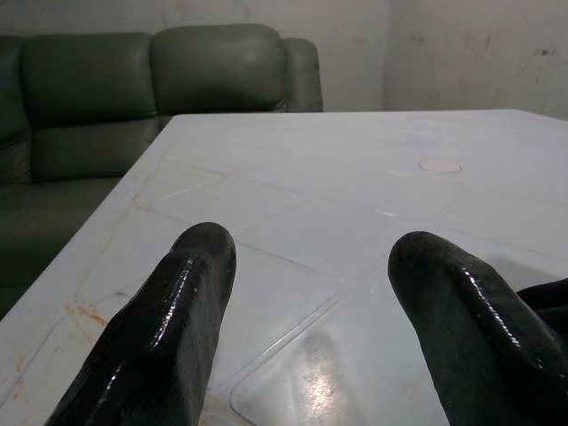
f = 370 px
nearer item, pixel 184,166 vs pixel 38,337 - Pixel 38,337
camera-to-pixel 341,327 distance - 208 millimetres
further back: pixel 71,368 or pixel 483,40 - Pixel 483,40
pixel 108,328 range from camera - 64 millimetres
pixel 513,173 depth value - 432 millimetres
